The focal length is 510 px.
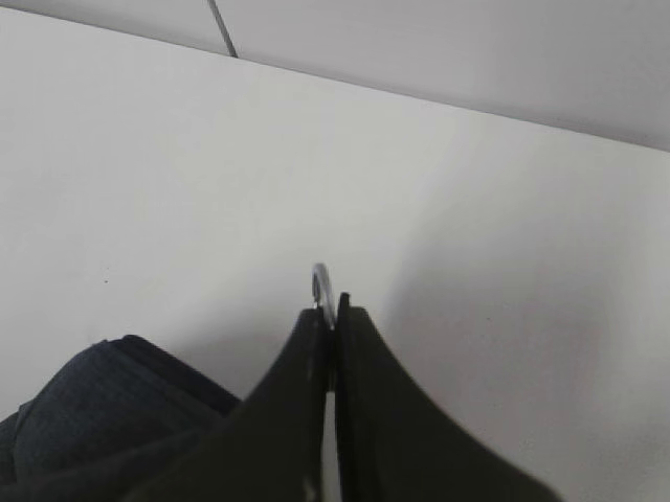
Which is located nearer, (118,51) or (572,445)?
(572,445)

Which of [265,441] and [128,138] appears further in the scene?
[128,138]

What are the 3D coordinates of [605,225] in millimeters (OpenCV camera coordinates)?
(125, -3, 242)

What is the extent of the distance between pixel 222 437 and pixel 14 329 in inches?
9.97

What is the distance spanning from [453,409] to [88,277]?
19.9cm

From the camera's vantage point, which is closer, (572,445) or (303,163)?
(572,445)

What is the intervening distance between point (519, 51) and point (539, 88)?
0.082ft

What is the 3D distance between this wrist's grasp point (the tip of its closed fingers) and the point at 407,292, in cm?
12.5

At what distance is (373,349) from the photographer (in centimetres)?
9.5

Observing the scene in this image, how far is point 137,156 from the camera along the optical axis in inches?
12.48

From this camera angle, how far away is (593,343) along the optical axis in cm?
21.6

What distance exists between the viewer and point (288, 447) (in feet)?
0.220

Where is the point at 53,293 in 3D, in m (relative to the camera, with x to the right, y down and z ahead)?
(-0.151, 0.033, 0.277)

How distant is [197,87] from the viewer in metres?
0.339

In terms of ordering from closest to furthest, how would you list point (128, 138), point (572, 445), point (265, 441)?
point (265, 441) < point (572, 445) < point (128, 138)

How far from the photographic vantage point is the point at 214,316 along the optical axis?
25.2 cm

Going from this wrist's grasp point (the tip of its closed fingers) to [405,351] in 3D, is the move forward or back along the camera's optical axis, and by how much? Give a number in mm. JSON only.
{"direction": "forward", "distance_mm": 106}

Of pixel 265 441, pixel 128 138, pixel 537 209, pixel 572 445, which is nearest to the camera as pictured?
pixel 265 441

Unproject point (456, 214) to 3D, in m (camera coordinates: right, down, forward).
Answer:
(0.060, -0.009, 0.258)

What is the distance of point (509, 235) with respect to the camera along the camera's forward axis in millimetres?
247

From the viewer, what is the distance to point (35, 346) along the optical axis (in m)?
0.264

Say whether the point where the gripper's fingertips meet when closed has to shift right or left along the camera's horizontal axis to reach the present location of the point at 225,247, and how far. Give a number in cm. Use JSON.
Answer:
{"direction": "left", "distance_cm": 5.8}

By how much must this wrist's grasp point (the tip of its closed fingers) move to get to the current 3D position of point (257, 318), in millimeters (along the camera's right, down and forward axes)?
(-38, 16, 126)

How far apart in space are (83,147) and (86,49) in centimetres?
9.8

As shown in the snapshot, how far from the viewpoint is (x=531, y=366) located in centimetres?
21.5

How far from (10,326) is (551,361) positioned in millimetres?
266

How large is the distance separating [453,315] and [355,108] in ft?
0.461
